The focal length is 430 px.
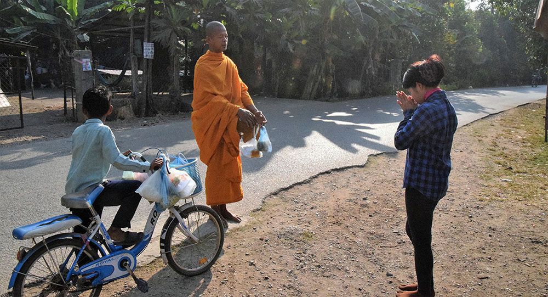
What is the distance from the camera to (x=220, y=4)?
14.1 m

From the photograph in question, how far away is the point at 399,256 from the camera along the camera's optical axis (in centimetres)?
400

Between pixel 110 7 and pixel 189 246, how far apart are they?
1854cm

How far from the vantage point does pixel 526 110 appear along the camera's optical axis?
15.6 meters

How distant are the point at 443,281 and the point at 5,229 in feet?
13.5

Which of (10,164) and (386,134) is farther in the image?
(386,134)

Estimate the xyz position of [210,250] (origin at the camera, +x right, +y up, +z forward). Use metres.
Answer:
(-0.55, -0.88, 3.75)

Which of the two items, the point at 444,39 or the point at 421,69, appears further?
the point at 444,39

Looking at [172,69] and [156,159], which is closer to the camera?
[156,159]

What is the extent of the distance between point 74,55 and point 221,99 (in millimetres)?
7614

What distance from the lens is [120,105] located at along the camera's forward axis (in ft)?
37.3

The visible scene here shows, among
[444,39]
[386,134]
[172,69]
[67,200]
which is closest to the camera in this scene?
[67,200]

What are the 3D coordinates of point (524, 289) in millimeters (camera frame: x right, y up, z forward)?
(1985, -1115, 3443)

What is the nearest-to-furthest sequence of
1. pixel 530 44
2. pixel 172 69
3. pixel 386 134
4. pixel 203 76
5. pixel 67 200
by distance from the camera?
pixel 67 200 → pixel 203 76 → pixel 386 134 → pixel 172 69 → pixel 530 44

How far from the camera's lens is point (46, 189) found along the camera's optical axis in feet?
18.2

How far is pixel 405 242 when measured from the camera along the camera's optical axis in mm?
4277

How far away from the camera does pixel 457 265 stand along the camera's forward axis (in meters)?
3.82

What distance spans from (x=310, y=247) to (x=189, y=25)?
11.4 metres

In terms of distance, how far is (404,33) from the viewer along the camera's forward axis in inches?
768

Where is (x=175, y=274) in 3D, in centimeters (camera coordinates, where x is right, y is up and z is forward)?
(-80, -102, 353)

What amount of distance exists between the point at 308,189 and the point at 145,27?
848 centimetres

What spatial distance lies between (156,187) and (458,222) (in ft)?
11.2

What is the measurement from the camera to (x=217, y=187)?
4.22 meters
